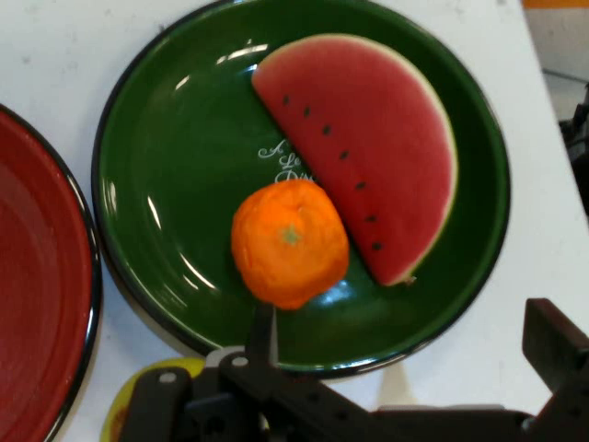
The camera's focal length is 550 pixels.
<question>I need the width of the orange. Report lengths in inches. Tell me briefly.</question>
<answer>Close to 2.2 in.</answer>
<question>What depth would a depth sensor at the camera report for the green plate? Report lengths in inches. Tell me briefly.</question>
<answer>Somewhere near 12.7 in.</answer>
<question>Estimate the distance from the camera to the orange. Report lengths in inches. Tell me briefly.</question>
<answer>10.5 in from the camera.</answer>
